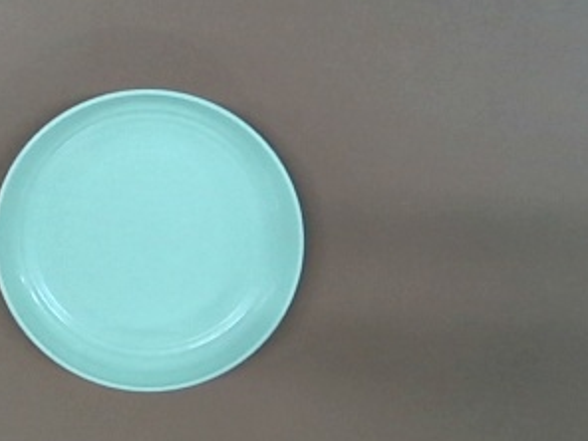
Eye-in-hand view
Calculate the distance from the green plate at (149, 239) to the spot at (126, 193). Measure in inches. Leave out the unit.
1.4
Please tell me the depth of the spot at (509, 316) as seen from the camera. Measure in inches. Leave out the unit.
21.8
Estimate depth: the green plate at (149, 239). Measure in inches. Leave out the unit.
19.8
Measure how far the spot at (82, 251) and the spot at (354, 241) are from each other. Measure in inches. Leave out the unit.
7.2
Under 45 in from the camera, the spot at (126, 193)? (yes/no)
yes
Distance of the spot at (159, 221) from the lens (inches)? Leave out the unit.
19.8
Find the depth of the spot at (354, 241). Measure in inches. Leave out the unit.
20.8
